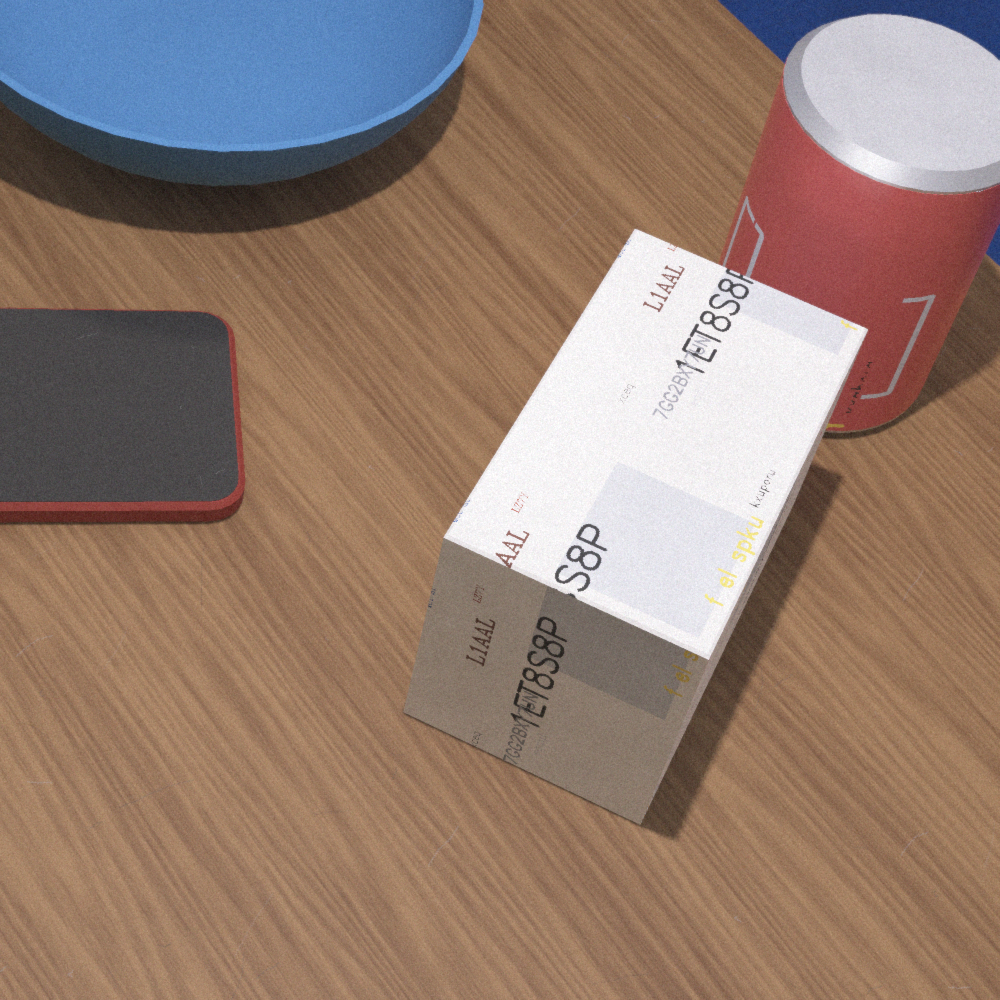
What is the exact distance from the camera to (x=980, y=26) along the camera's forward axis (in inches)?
90.87

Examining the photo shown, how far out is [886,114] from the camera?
1.970ft

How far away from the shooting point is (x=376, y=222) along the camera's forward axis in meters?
0.70

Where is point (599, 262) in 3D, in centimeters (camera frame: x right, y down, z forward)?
(3.2, -7.7, 70.4)

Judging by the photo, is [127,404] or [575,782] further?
[127,404]

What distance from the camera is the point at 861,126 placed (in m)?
0.59

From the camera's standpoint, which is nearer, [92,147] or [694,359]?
[694,359]

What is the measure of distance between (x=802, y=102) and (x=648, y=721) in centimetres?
18.3

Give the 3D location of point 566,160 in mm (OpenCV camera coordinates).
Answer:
(23, -115, 732)

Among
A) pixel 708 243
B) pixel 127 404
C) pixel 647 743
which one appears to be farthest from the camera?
pixel 708 243

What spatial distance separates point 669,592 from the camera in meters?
0.52

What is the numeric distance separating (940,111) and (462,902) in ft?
0.84

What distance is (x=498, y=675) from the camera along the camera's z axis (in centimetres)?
55.2

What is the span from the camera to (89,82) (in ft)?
2.34

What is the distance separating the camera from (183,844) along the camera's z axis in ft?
1.80

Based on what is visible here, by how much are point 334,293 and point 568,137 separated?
4.53 inches

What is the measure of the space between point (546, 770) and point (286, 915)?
0.08 meters

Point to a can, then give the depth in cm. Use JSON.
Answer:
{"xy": [876, 194], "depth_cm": 59.3}
